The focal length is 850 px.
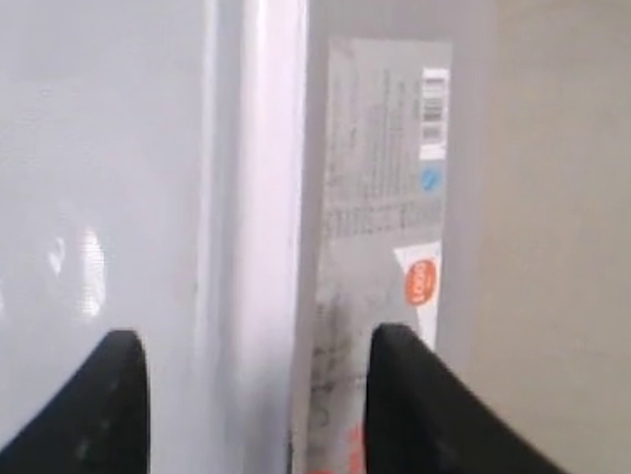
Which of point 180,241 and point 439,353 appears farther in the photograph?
point 439,353

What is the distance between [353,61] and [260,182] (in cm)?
2.6

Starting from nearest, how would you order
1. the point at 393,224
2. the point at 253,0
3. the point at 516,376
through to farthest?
the point at 253,0, the point at 393,224, the point at 516,376

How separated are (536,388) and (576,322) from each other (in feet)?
0.05

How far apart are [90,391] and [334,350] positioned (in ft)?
0.17

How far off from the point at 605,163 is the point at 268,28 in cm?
7.0

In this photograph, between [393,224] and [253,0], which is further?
[393,224]

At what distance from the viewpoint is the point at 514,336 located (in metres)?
0.17

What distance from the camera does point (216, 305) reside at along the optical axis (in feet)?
0.44

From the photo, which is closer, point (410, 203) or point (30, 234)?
point (410, 203)

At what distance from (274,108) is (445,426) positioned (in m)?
0.05

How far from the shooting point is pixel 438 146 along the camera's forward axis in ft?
0.49

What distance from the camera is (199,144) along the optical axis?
0.13 metres

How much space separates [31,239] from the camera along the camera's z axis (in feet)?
0.61

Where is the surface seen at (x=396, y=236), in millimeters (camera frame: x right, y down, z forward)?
(14, 0, 146)

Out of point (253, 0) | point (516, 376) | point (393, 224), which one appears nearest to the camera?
point (253, 0)

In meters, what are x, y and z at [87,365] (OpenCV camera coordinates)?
(-0.028, 0.016, 0.104)

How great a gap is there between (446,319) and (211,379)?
0.07 meters

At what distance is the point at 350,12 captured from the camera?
12.9cm

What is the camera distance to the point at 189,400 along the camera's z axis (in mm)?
142

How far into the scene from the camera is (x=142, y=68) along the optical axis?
14.3 centimetres

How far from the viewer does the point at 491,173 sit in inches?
6.79

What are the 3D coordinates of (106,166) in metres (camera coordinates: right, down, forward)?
(-0.039, -0.013, 0.157)
